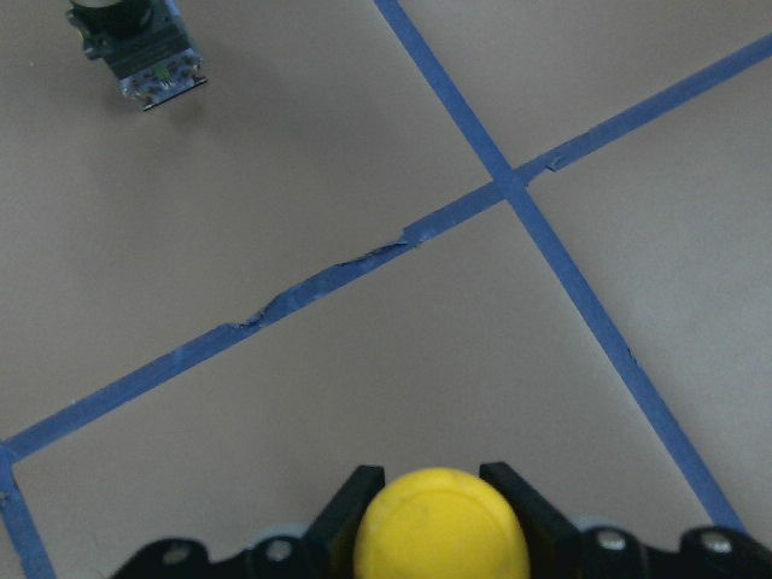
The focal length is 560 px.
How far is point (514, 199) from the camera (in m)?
0.245
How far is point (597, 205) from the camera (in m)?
0.244
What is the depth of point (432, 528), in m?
0.127
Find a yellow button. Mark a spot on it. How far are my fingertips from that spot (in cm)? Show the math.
Where the fingertips would meet: at (429, 491), depth ≈ 16.0 cm
Yellow button: at (438, 524), depth ≈ 12.7 cm
Ahead = object depth - fingertip depth = 12.7 - 16.0 = -3.3 cm
Right of the fingertips ≈ 0.0 cm
Down from the fingertips ≈ -0.4 cm
Straight-line distance = sqrt(ahead^2 + right^2 + down^2) = sqrt((-3.3)^2 + 0.0^2 + (-0.4)^2) = 3.3 cm
